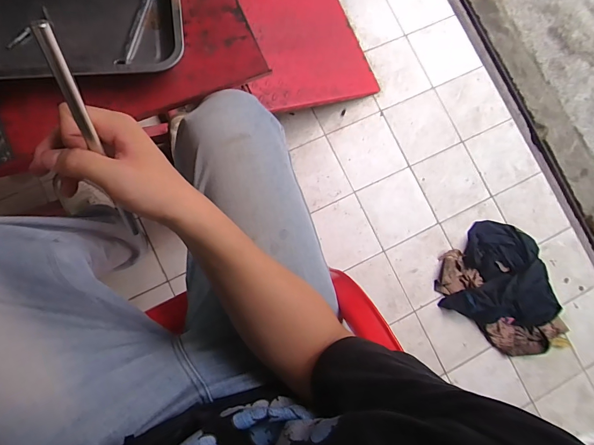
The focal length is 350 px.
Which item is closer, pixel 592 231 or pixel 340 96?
pixel 340 96

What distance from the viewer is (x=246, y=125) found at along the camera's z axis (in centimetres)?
45.4

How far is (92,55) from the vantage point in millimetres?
532

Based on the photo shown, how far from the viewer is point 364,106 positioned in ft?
3.701

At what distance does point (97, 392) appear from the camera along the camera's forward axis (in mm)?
417

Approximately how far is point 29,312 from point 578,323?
1.362 meters

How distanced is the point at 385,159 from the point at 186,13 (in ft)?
2.416

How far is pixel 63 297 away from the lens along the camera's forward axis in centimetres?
46.9

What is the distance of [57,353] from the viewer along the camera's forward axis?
423 millimetres

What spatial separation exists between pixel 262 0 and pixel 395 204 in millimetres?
723

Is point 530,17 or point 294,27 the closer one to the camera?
point 294,27

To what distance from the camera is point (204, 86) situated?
542 mm

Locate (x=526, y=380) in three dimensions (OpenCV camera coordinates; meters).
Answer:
(0.704, 0.488, 1.079)

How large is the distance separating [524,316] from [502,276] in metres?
0.136

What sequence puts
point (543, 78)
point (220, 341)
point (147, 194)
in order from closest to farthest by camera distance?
point (147, 194) → point (220, 341) → point (543, 78)

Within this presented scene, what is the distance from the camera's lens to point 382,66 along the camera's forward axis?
3.806 ft

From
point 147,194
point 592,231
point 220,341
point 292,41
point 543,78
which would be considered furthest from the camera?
point 543,78

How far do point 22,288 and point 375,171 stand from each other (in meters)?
0.922

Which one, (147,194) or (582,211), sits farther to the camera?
(582,211)

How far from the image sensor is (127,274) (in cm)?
91.1

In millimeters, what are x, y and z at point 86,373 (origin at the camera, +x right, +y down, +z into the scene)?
(-254, 182, 423)

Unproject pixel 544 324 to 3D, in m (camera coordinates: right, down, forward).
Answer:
(0.747, 0.307, 1.060)

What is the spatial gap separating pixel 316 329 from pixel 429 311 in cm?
78.7
